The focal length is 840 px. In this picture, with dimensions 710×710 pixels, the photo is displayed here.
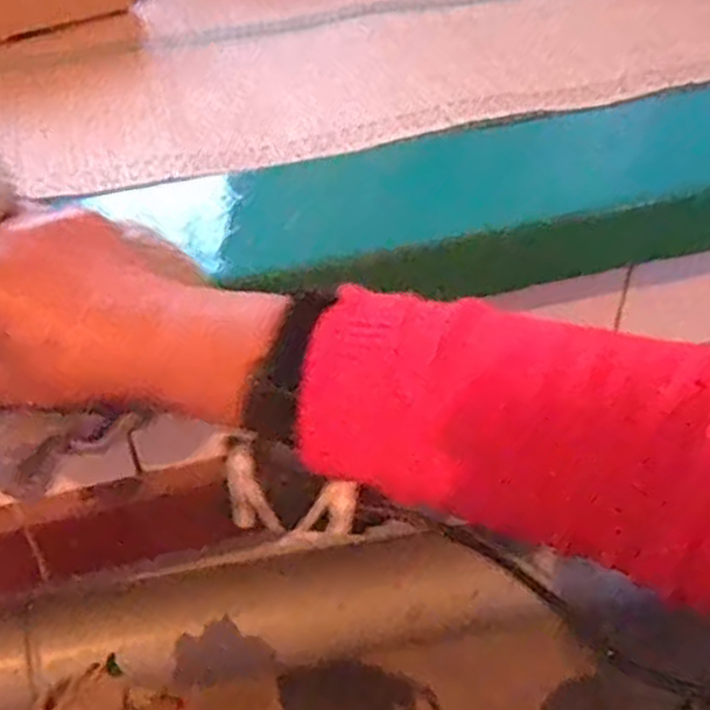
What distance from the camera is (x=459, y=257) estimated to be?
453 mm

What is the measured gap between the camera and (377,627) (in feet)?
2.38

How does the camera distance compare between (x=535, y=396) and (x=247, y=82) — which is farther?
(x=247, y=82)

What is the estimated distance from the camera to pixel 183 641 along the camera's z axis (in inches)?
26.61

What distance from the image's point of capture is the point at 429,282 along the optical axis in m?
0.46

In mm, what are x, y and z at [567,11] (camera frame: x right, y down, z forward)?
(171, -276, 727)

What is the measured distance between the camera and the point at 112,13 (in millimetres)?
750

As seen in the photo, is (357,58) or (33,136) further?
(357,58)

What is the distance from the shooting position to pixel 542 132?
1.862ft

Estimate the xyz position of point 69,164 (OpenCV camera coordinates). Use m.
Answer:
(-0.182, -0.119, 0.542)

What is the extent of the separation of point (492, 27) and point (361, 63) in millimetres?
131

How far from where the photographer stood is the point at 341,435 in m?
0.32

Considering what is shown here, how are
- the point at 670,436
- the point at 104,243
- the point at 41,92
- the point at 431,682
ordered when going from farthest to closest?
the point at 431,682, the point at 41,92, the point at 104,243, the point at 670,436

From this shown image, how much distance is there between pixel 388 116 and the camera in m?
0.58

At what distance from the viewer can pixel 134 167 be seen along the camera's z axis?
20.97 inches

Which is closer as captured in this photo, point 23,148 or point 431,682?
point 23,148

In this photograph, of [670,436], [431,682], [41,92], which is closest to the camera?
[670,436]

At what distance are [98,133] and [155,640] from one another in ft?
1.30

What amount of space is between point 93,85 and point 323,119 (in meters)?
0.19

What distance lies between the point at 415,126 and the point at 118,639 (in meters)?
0.46

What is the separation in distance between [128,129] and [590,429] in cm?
39.6

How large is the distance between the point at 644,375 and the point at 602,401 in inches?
0.67

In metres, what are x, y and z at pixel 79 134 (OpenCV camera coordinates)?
(-0.184, -0.145, 0.573)
